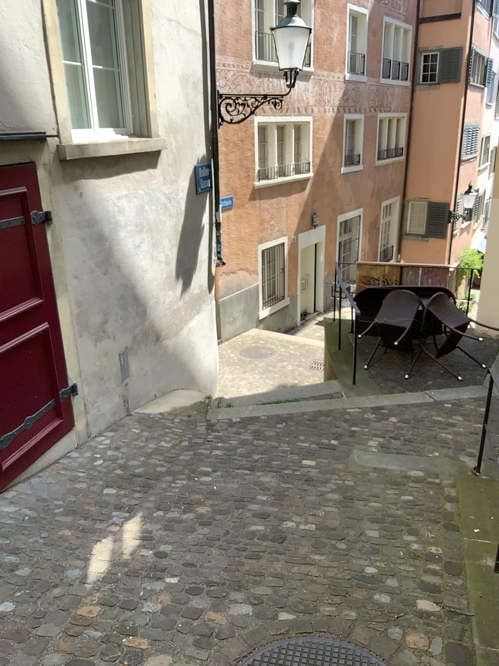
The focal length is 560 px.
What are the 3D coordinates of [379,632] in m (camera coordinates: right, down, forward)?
(0.54, 1.26, 2.33)

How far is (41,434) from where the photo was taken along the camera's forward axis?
12.5 ft

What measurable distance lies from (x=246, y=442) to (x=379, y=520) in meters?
1.55

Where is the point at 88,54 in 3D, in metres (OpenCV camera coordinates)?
(-1.28, -2.18, 4.40)

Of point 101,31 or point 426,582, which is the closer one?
point 426,582

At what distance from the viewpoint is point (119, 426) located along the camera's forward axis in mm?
4750

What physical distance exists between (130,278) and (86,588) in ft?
9.11

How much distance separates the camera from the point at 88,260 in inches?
165

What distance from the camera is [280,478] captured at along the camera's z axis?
3857 mm

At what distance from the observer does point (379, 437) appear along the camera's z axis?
4.74 meters

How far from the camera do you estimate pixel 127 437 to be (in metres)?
4.55

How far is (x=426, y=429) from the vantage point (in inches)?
195

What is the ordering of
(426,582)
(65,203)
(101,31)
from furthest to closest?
(101,31), (65,203), (426,582)

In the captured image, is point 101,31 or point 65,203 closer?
point 65,203

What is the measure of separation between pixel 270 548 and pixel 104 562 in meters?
0.86

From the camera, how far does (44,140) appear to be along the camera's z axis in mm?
3604

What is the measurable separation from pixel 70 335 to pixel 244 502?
1709 millimetres

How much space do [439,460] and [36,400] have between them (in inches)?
116

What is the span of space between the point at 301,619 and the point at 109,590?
2.95 feet

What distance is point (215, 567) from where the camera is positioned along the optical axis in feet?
9.12

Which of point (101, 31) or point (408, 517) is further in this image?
point (101, 31)

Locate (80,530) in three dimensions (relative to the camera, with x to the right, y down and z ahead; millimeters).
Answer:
(-950, 1116, 3115)

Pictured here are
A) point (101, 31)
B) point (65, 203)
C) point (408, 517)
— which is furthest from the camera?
point (101, 31)
